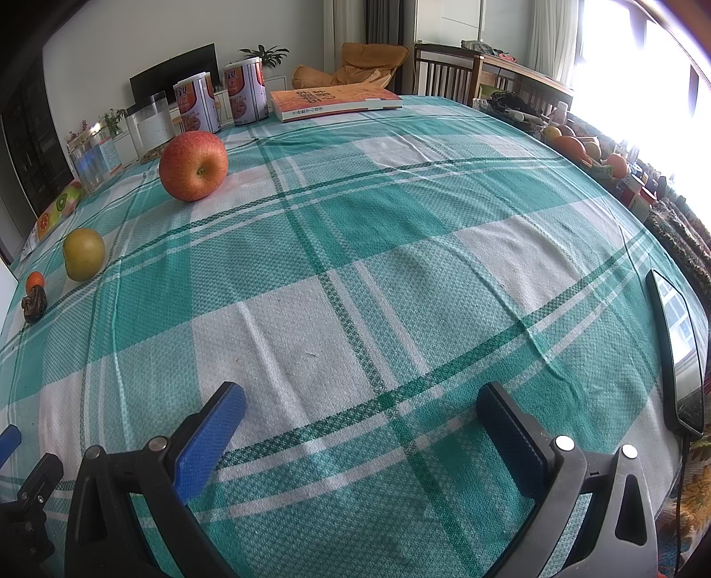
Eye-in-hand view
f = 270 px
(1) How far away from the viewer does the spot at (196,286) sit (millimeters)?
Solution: 147 mm.
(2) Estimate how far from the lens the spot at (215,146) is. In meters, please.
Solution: 0.182 m.
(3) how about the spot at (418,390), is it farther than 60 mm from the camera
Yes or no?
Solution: Yes.
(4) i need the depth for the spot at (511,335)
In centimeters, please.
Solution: 12.6 cm.
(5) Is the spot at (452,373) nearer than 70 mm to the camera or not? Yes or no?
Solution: No.
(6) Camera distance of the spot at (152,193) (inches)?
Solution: 9.2 in.
